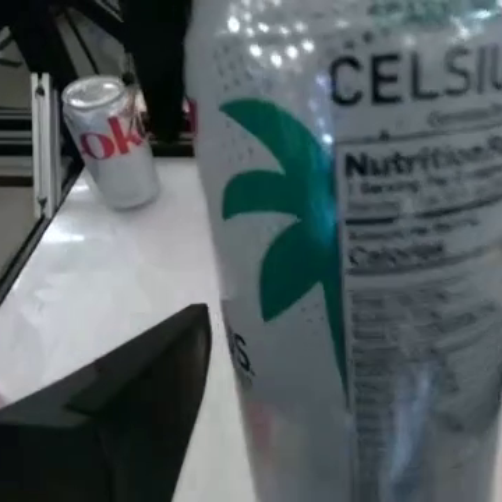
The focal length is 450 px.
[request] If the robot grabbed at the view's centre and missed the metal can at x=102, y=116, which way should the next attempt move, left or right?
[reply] left
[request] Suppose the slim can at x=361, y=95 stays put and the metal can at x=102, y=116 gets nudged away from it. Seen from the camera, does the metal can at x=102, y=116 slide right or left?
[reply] left
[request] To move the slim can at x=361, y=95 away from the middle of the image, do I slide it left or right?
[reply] right
